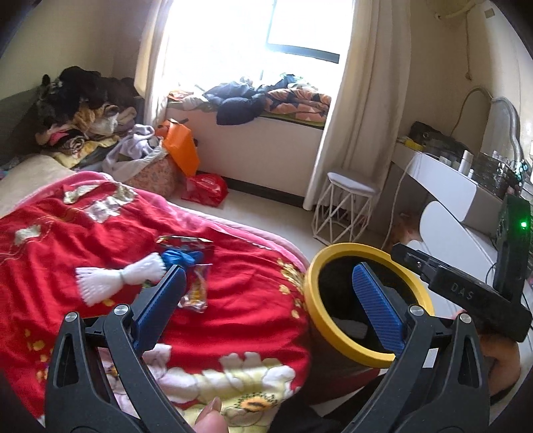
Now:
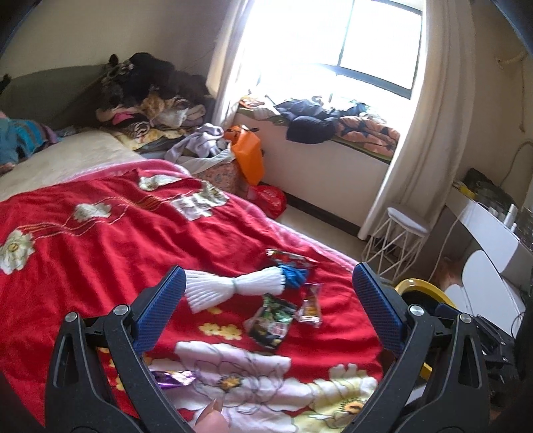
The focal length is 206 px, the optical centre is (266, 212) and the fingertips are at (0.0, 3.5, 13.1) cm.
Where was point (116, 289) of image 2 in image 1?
[38, 296]
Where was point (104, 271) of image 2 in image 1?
[32, 283]
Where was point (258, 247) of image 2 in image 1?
[152, 236]
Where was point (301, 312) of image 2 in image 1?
[187, 297]
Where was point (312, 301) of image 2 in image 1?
[198, 284]
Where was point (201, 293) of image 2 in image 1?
[92, 287]
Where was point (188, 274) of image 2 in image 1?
[82, 271]
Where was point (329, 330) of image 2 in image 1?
[222, 314]
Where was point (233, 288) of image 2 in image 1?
[120, 279]
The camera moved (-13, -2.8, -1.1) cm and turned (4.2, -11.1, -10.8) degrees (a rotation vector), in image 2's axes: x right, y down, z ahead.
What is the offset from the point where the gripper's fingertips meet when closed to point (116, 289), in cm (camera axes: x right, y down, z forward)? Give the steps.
In image 1: (38, 296)
Lens distortion: noticeable, but triangulation still works here
With the camera's turn undone = (38, 296) rotated by (-4.2, 11.1, 10.8) degrees = (98, 263)
Shift in y = 263 − 289 = -26 px
Pixels from centre = 263 − 212 = 51 px
Depth = (focal length × move down − pixels from centre × move ahead) ÷ shift = (206 × (-2.8) − 51 × (-1.1)) ÷ (-26) = (-576.8 − (-56.1)) ÷ (-26) = -520.7 ÷ (-26) = 20.0 cm
Right of the camera ≈ -19.4 cm
Down from the camera ≈ 10.1 cm
From the fingertips = (right, down, depth) − fingertips = (-19.4, 10.1, 20.0) − (0.0, 3.5, 13.1) = (-19.4, 6.6, 6.9) cm
Between the fingers? no
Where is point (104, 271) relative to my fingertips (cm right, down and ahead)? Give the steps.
In image 1: (32, 283)
Lens distortion: too large to triangulate
Depth by eye ≈ 21.6 cm
Right of the camera ≈ -23.0 cm
Down from the camera ≈ 8.5 cm
From the fingertips = (right, down, depth) − fingertips = (-23.0, 8.5, 21.6) − (0.0, 3.5, 13.1) = (-23.0, 5.0, 8.5) cm
Between the fingers? no
